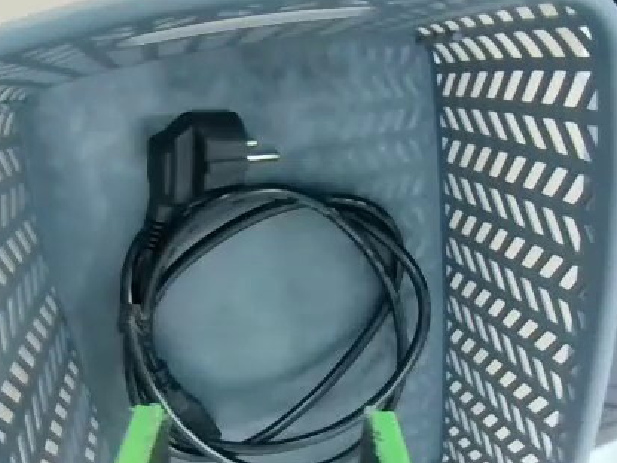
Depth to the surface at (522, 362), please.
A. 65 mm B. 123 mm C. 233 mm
C. 233 mm
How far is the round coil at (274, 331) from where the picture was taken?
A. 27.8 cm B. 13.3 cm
A. 27.8 cm
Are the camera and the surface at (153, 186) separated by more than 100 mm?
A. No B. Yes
B. Yes
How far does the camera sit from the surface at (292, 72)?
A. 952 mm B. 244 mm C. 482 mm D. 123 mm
B. 244 mm
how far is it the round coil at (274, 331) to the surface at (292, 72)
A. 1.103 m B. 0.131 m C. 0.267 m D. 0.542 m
B. 0.131 m
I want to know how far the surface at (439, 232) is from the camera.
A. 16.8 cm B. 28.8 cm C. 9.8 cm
B. 28.8 cm
